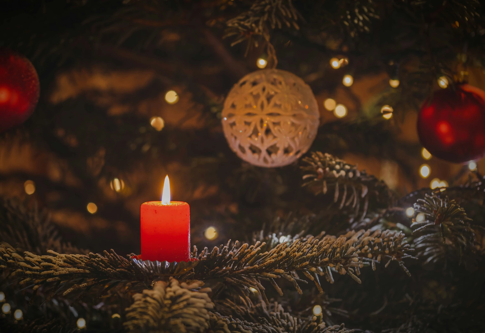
(1) how wide would u say the candle flame near (166, 192) is
Solution: 0.6 cm
(2) How wide does the lit red candle near (165, 228) measure?
Solution: 3.5 cm
(3) Guess the length of the candle flame near (166, 192).
Solution: 2.3 cm
(4) I'm curious how long the lit red candle near (165, 228) is.
Solution: 6.0 cm
(5) How far does the camera sit from the candle flame near (166, 192)?
Solution: 36.2 cm
